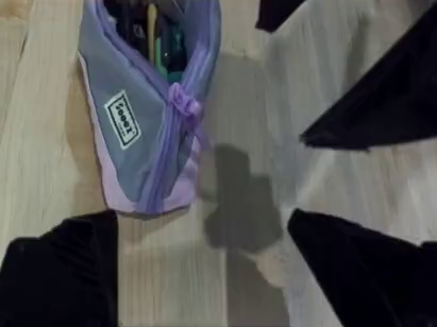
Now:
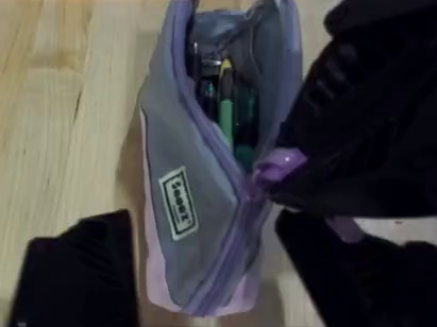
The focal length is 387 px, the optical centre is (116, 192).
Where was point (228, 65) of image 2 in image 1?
[153, 9]
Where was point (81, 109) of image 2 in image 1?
[26, 50]
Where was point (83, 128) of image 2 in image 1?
[28, 65]
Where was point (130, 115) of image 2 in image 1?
[69, 53]
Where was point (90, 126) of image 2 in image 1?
[34, 63]
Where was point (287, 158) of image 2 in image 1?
moved
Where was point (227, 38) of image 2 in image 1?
out of view
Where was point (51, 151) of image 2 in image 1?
out of view
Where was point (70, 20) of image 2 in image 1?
out of view
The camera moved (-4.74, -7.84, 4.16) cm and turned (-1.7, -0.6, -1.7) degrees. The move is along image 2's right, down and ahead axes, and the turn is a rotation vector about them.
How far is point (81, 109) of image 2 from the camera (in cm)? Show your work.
In image 1: (26, 50)
Lens distortion: small
Corrected for the turn = (26, 50) rotated by (1.7, 0.6, 1.7) degrees = (34, 35)
Shift in y = 35 − 109 = -74 px
Pixels from centre = 35 − 192 = -157 px
Depth = (focal length × move down − pixels from centre × move ahead) ÷ shift = (387 × (-7.84) − (-157) × 4.16) ÷ (-74) = (-3034.08 − (-653.12)) ÷ (-74) = -2380.96 ÷ (-74) = 32.2 cm
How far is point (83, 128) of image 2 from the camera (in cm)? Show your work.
In image 1: (28, 65)
Lens distortion: small
Corrected for the turn = (28, 65) rotated by (1.7, 0.6, 1.7) degrees = (35, 50)
Shift in y = 50 − 128 = -78 px
Pixels from centre = 50 − 192 = -142 px
Depth = (focal length × move down − pixels from centre × move ahead) ÷ shift = (387 × (-7.84) − (-142) × 4.16) ÷ (-78) = (-3034.08 − (-590.72)) ÷ (-78) = -2443.36 ÷ (-78) = 31.3 cm
